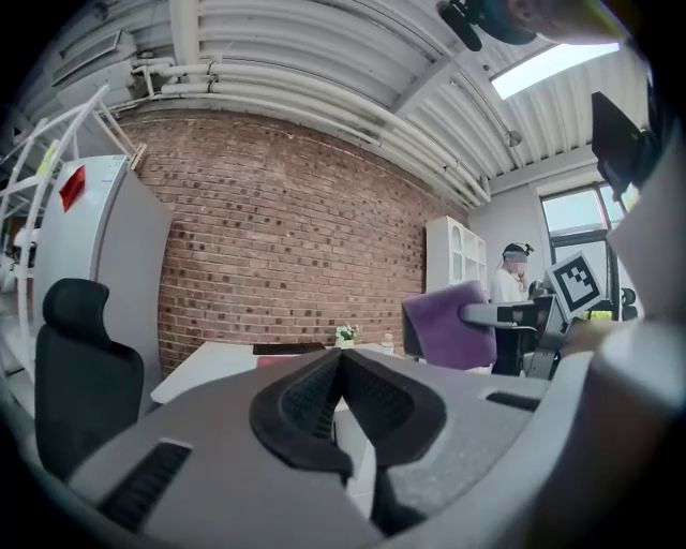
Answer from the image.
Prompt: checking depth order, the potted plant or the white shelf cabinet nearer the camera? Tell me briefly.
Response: The potted plant is closest.

